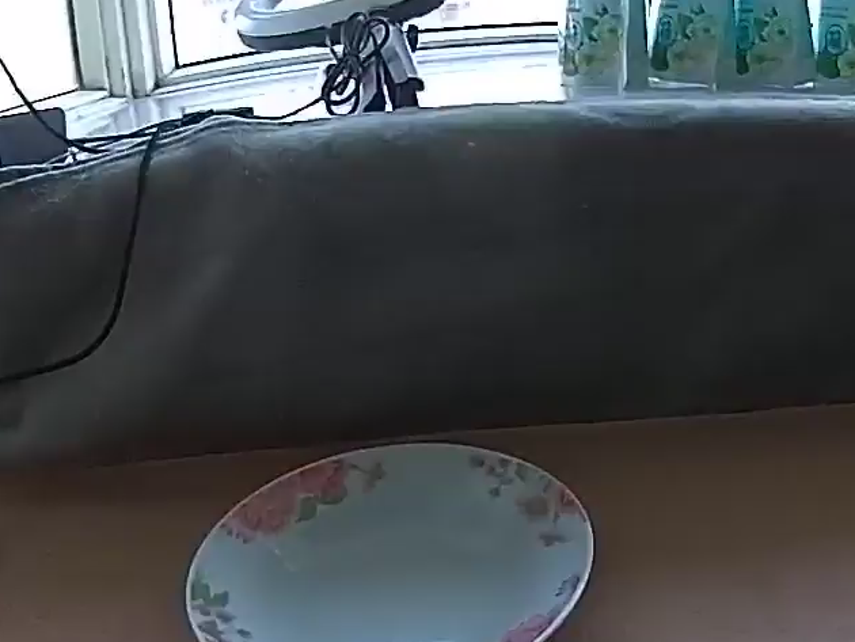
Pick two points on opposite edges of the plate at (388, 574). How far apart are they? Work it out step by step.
Actual span ≈ 17.8 cm
Opposite edges: (187, 611), (595, 543)
Span in pixels = √((595 - 187)² + (611 - 543)²) = 414 px
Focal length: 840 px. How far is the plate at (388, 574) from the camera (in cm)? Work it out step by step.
Depth = focal length · actual span / span in pixels = 840 · 17.8 / 414 = 36.1 cm
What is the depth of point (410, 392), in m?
0.448
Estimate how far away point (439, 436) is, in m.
0.467
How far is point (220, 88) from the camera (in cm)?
103.6
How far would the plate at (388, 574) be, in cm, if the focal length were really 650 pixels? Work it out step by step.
Depth = focal length · actual span / span in pixels = 650 · 17.8 / 414 = 27.9 cm
